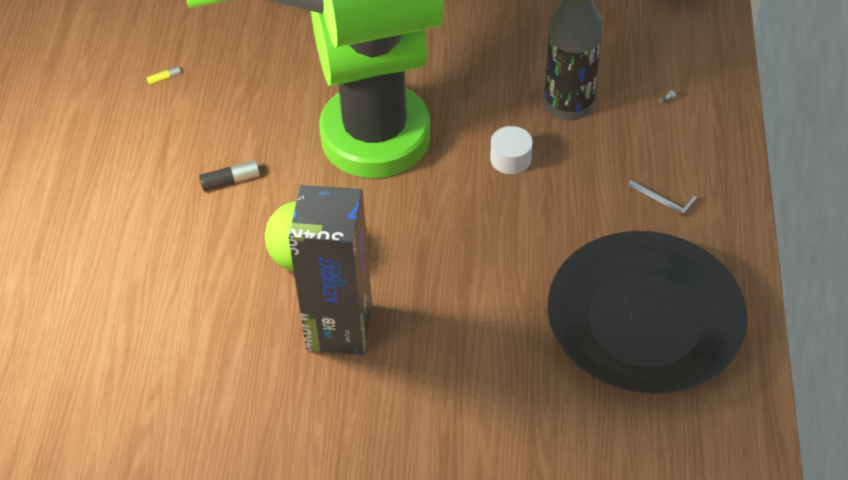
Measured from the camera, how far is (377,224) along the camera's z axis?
5.423 feet

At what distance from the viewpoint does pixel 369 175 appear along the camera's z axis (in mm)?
1689

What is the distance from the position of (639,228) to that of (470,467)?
1.226 ft

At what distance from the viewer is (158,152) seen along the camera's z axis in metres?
1.73

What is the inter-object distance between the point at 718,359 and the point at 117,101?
2.689ft

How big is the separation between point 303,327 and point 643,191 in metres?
0.45

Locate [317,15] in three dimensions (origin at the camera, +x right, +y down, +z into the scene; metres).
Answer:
(-0.118, -0.250, 1.555)

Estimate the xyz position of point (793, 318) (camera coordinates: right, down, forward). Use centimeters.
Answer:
(60.5, 12.9, 229.2)

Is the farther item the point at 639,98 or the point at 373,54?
the point at 639,98

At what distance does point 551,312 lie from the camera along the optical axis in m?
1.54

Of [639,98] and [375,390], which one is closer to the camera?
[375,390]

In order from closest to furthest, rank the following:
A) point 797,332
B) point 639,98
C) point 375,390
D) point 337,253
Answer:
point 337,253 < point 375,390 < point 639,98 < point 797,332

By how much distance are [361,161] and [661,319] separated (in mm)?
402

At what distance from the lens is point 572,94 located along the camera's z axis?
1.71 meters

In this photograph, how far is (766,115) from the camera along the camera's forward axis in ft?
8.54

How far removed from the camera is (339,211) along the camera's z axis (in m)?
1.40

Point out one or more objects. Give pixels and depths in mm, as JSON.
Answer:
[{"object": "hex key", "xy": [663, 200], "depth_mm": 1658}, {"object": "plate", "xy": [647, 312], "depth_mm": 1563}]

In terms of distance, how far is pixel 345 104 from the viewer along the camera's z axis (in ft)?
5.43
